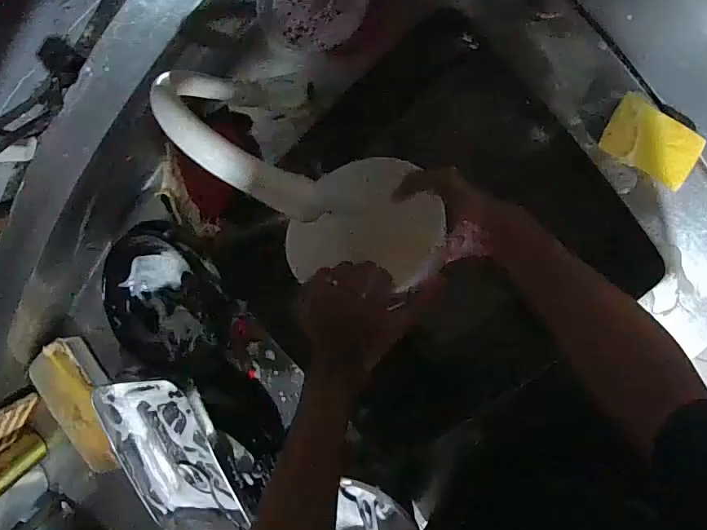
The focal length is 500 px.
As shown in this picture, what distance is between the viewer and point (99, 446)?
0.839 m

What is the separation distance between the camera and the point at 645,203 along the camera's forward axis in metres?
0.477

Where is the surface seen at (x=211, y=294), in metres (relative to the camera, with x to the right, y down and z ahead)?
(-0.200, 0.041, 0.684)

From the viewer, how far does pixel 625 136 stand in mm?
442

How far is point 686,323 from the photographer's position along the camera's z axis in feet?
1.644

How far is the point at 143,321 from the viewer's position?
0.693 m

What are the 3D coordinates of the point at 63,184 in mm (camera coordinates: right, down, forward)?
(-350, -93, 523)

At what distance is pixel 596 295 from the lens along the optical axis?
0.416 metres

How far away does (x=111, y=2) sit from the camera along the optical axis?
390mm

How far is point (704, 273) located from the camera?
0.475 metres

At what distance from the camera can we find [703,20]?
40.1 centimetres
